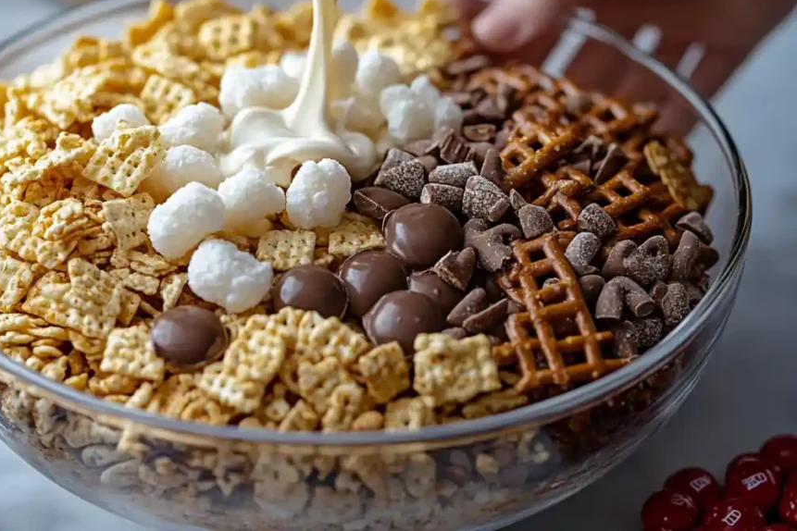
- Compute the real length of the mini marshmallow at (x=229, y=277). Give it in inches.
- 0.7 in
- Would you mind estimating how wide the square cereal piece at (x=454, y=367) is, in inches?
- 0.7 in
- How far off is the square cereal piece at (x=454, y=367) from the waffle pretzel at (x=550, y=318), in inches?
- 1.1 in
- For my lab report, what is the width of the round chocolate candy ball at (x=422, y=233), in inches?
- 0.7 in
